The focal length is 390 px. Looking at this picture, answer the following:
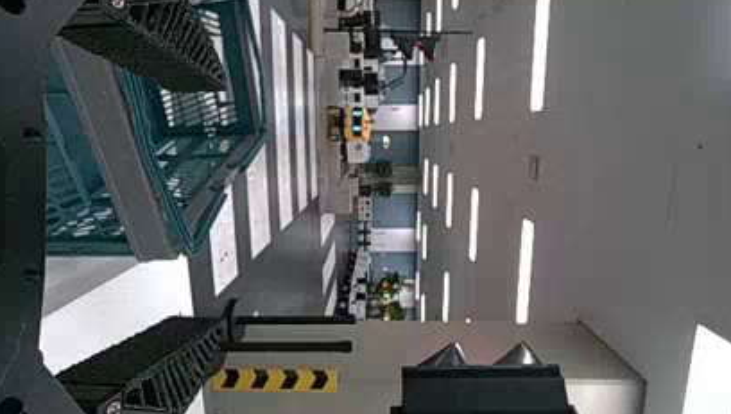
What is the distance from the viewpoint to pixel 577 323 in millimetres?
3071

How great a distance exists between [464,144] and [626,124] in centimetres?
485.6

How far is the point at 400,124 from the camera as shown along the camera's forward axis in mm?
11044

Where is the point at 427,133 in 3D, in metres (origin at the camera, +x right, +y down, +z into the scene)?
(1.589, -1.889, 9.946)

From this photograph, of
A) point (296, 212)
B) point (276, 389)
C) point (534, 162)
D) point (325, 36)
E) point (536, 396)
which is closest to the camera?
point (536, 396)

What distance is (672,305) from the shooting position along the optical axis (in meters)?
2.118

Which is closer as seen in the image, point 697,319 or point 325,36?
point 697,319

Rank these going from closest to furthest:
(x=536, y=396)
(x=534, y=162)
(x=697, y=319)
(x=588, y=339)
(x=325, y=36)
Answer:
(x=536, y=396) → (x=697, y=319) → (x=588, y=339) → (x=534, y=162) → (x=325, y=36)

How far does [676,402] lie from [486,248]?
378.8 centimetres

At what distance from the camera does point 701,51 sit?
1.917 meters

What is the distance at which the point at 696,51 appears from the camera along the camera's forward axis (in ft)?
6.401

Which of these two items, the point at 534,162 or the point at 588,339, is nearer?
the point at 588,339

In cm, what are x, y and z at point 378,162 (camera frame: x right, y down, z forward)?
(39.3, -129.9, 1125.4)

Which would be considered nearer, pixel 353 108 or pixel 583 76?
pixel 583 76

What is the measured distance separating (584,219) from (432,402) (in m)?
2.131

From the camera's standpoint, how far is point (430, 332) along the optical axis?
3.027 metres

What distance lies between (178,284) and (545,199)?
376.2 cm

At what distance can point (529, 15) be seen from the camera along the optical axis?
13.692 feet

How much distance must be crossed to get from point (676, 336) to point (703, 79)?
136.8cm

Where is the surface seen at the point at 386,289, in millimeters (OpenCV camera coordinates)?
(560, 2227, 10515)

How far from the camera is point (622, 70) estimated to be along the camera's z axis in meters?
2.552

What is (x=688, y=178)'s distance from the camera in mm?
1998

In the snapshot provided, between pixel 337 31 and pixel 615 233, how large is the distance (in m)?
5.128
